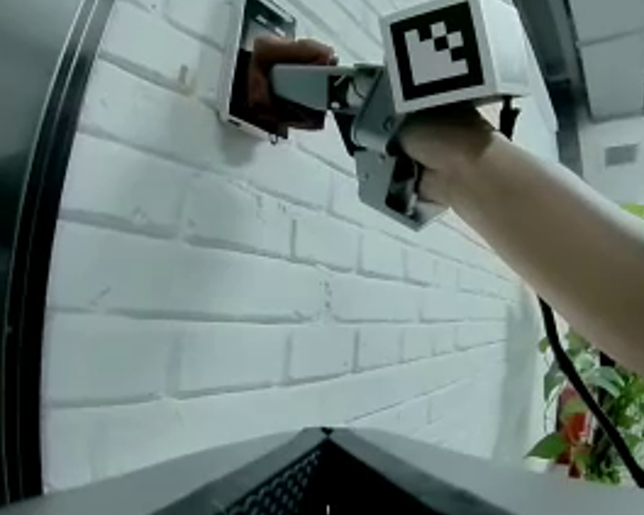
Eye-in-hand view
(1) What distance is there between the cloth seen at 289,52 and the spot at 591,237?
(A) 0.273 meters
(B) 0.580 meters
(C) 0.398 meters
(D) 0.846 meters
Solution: (A) 0.273 meters
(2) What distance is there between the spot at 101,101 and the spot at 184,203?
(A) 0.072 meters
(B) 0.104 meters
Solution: (B) 0.104 meters
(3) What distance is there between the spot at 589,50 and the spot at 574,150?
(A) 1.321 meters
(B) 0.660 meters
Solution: (A) 1.321 meters
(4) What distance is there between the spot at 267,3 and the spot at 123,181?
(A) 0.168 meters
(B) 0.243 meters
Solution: (B) 0.243 meters
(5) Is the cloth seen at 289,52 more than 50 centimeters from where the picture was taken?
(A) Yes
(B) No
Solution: (B) No
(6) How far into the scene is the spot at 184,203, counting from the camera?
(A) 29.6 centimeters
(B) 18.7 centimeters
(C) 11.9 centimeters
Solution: (A) 29.6 centimeters
